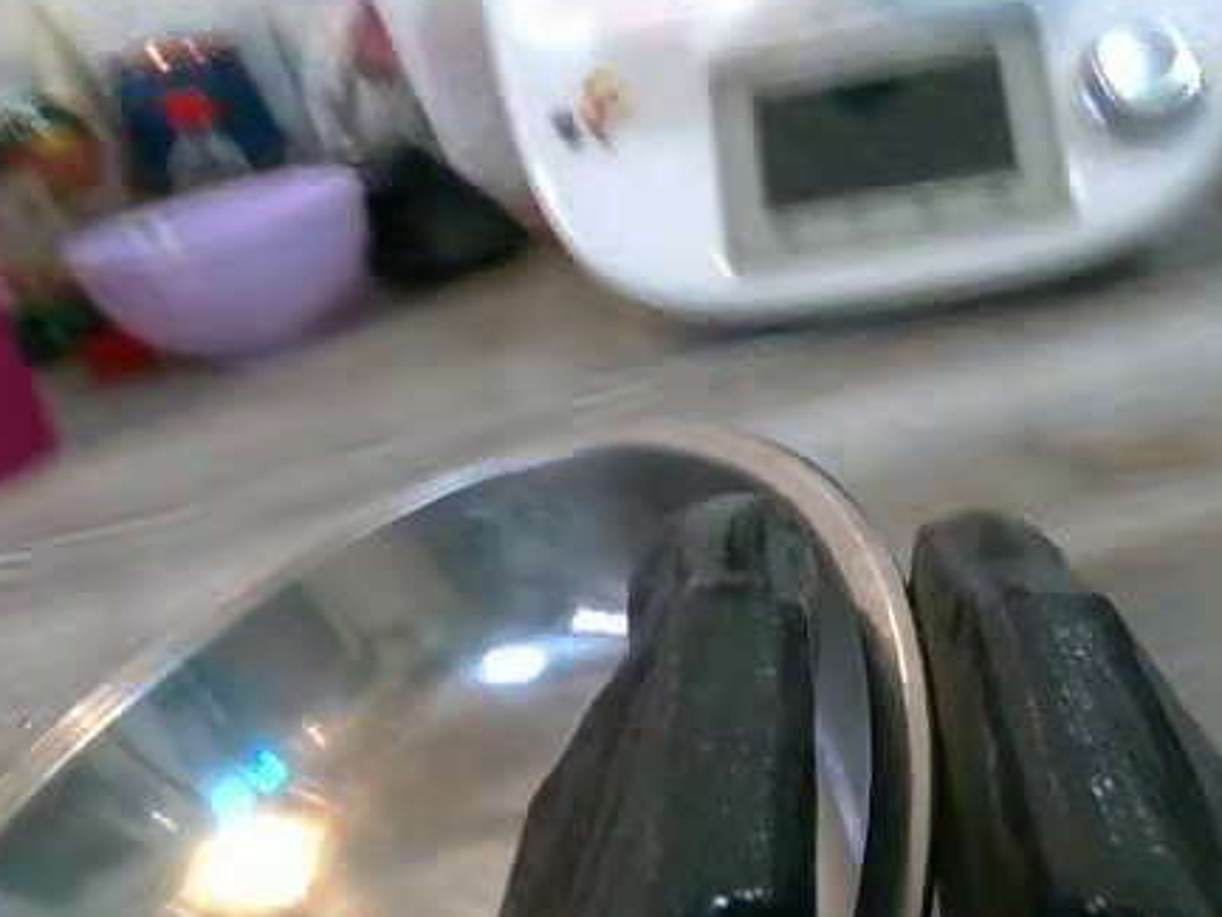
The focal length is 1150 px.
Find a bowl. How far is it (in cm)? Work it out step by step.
Location: (184, 283)
Edge pixels: (104, 308), (364, 234)
Size in the image = √((364 - 104)² + (308 - 234)²) = 270 px
True size ≈ 11.4 cm
Depth = focal length · true size / size in the image = 1150 · 11.4 / 270 = 48.6 cm
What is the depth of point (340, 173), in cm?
53.5
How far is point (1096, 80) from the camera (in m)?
0.369
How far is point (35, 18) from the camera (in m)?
0.621
